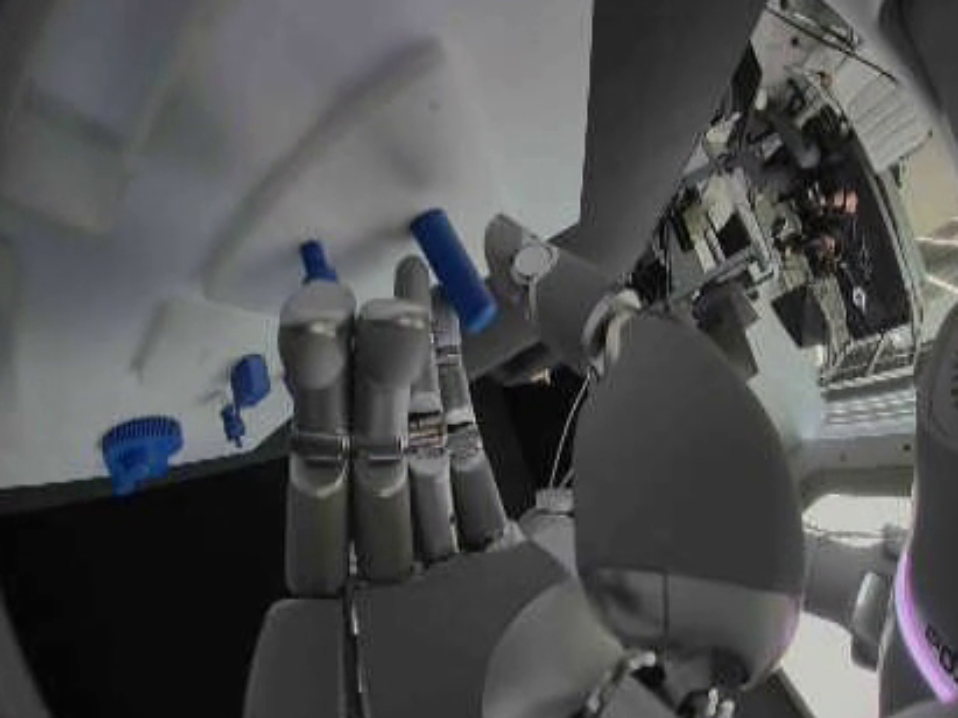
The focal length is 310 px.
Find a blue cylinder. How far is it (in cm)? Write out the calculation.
Location: (441, 248)
Edge pixels: (422, 213), (486, 327)
Apparent size = sqrt((486 - 422)**2 + (327 - 213)**2) = 131 px
True size ~ 4.9 cm
Depth = focal length * true size / apparent size = 310 * 4.9 / 131 = 11.6 cm
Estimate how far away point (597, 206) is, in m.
0.22
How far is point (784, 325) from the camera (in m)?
2.79
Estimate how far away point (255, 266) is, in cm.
9.2
